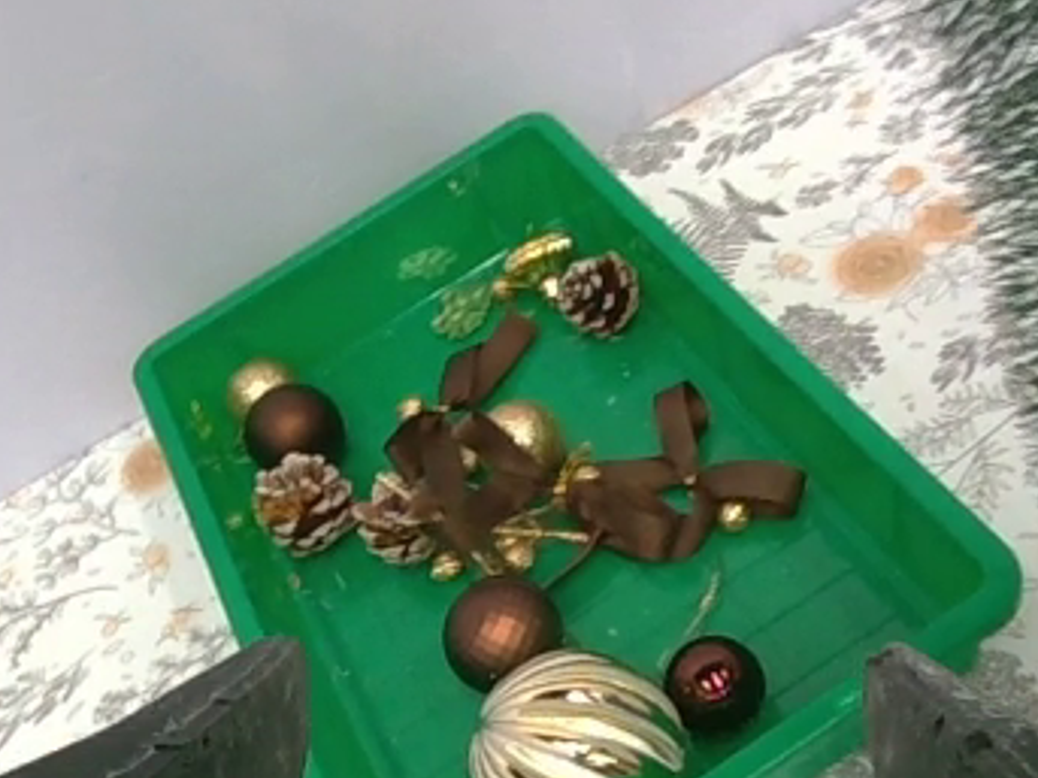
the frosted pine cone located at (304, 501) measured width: 44 mm.
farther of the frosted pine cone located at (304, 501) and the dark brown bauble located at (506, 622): The frosted pine cone.
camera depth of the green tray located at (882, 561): 460 mm.
